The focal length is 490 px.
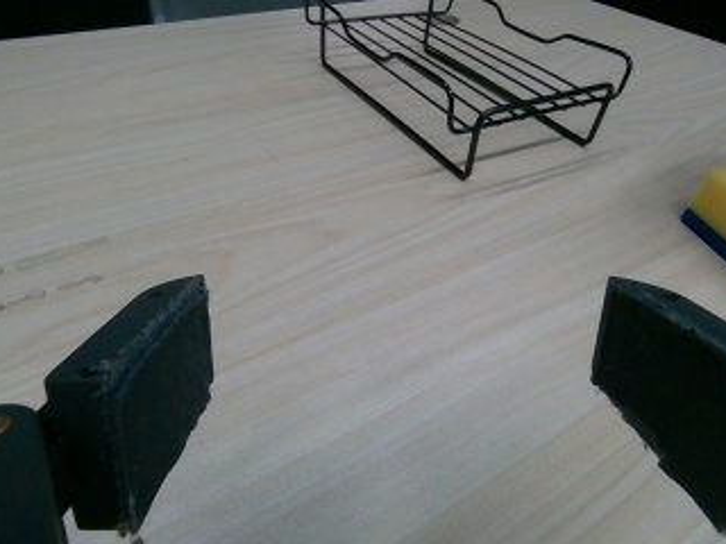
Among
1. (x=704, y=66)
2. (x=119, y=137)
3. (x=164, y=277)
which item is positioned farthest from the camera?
(x=704, y=66)

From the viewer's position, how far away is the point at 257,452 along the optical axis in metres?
0.168

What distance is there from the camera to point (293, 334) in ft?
0.676

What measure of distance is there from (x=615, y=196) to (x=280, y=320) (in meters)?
0.216

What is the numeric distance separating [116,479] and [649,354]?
0.273 ft

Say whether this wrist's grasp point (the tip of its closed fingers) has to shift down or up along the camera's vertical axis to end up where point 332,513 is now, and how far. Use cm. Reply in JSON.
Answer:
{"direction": "down", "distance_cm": 6.9}

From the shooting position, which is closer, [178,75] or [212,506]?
[212,506]

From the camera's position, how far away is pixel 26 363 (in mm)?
187

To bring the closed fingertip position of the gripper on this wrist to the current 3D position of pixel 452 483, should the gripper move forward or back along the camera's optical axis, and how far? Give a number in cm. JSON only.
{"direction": "forward", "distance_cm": 5.0}

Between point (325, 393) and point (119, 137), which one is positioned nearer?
point (325, 393)

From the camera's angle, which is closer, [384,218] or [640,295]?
[640,295]

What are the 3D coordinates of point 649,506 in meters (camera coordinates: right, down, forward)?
(0.095, 0.078, 0.162)

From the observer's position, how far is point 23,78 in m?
0.363

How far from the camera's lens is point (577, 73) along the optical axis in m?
0.428

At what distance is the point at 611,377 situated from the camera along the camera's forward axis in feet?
0.298

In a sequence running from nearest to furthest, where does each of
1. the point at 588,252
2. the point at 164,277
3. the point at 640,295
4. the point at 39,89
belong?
the point at 640,295 < the point at 164,277 < the point at 588,252 < the point at 39,89

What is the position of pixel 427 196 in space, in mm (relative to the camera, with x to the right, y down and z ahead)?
(37, -44, 284)

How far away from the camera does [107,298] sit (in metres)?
0.214

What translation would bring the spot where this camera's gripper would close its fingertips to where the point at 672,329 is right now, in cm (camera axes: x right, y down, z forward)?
(3.9, 0.1, -3.8)

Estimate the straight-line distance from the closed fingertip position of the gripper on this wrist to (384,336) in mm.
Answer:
96

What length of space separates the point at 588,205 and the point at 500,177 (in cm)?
5.3

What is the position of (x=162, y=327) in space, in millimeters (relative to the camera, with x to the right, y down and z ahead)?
(-32, 9, 79)

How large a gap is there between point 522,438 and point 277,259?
13.3 cm

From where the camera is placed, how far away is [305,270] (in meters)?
0.233

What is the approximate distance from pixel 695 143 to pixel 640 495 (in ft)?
0.946

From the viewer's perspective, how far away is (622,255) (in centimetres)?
25.6

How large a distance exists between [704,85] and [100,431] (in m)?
0.526
